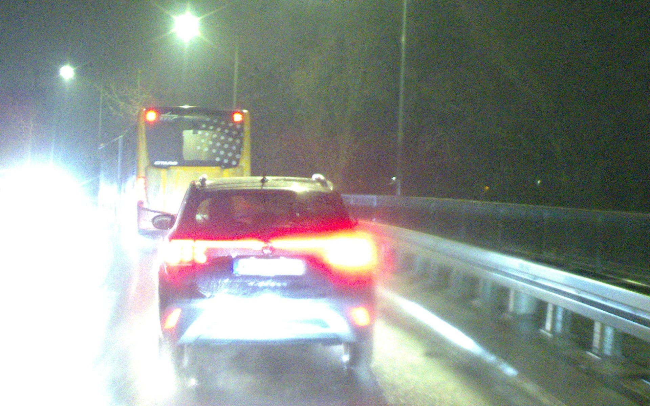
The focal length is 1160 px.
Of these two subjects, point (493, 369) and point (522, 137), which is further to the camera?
point (522, 137)

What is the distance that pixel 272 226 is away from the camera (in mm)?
8201

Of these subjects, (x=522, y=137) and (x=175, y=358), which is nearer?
(x=175, y=358)

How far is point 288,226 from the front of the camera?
324 inches

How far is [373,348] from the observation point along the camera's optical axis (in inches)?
326

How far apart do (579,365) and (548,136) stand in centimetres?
2531

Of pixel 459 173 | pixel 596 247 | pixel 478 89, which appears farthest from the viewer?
pixel 478 89

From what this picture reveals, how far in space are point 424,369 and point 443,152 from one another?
22.6 meters

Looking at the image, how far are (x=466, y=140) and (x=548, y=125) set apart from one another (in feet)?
9.99

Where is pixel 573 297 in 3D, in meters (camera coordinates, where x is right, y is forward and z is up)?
(2.07, 9.60, -0.81)

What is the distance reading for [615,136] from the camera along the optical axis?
111ft

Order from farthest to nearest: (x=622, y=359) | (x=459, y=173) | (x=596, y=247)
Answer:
(x=459, y=173) > (x=596, y=247) > (x=622, y=359)

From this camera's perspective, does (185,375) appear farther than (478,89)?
No

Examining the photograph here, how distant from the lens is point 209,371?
812cm

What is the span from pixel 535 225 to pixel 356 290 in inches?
521

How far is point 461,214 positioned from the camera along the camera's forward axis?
1013 inches

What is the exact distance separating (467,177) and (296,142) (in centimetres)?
2236

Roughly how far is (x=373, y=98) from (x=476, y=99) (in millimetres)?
6310

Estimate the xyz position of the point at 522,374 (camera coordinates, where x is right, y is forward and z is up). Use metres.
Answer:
(1.49, 8.66, -1.30)

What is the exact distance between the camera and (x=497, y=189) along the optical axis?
3155 cm

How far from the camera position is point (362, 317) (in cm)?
828

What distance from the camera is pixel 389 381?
8341 millimetres

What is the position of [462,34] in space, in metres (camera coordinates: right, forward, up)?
(4.93, 41.02, 5.79)
